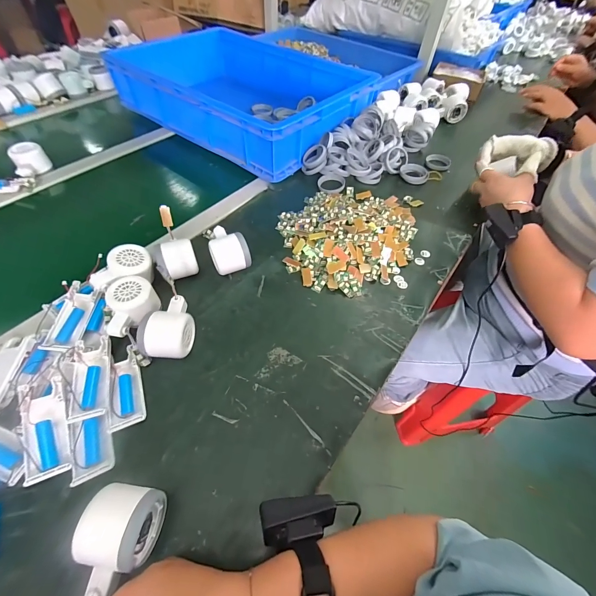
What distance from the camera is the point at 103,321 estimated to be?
39.9cm

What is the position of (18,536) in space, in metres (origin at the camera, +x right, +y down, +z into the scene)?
(-0.270, 0.230, 0.280)

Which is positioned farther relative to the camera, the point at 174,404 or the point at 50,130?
the point at 50,130

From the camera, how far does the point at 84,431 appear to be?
0.325 metres

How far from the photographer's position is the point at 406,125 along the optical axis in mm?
755

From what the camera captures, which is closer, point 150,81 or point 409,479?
point 150,81

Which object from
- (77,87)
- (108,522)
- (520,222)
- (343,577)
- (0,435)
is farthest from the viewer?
(77,87)

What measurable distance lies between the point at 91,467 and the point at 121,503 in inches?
2.67

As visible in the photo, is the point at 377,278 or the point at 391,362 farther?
the point at 377,278

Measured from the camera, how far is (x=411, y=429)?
973mm

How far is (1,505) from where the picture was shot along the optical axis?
0.944 ft

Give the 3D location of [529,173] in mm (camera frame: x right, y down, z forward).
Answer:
(403, -216, 506)

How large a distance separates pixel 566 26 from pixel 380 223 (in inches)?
75.74

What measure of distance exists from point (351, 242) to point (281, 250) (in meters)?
0.125

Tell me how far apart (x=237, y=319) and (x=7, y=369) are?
280mm

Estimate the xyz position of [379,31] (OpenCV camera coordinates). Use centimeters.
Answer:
(29.0, -94.9, 103.4)

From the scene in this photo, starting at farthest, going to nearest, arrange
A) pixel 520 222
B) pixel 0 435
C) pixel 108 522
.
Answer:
pixel 520 222 > pixel 0 435 > pixel 108 522

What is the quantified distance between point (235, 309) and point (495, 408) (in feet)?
3.325

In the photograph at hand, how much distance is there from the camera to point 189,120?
67.7 cm

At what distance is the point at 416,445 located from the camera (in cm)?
98.0

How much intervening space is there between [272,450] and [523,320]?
52.7 centimetres

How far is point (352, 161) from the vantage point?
628 mm

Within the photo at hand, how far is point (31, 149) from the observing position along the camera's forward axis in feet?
1.894
